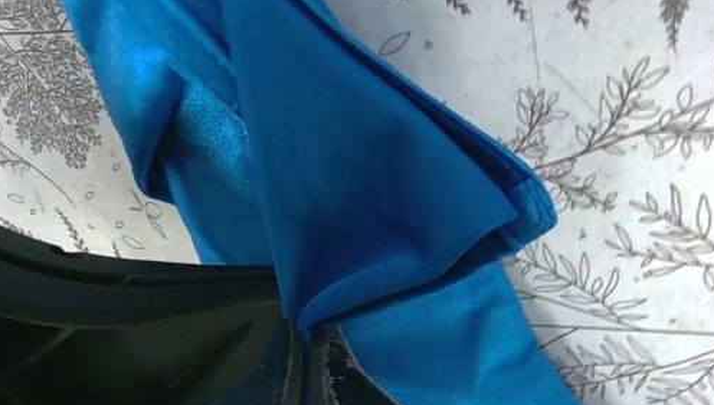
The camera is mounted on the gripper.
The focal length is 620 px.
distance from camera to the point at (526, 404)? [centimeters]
~17.1 centimeters

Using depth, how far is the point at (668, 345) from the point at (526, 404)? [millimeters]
~39 millimeters

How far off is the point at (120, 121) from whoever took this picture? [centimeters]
~17.0 centimeters

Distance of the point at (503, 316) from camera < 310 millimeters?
yes

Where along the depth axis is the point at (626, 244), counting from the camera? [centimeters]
~15.6 centimeters

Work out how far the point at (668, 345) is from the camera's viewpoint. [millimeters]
~163 millimeters

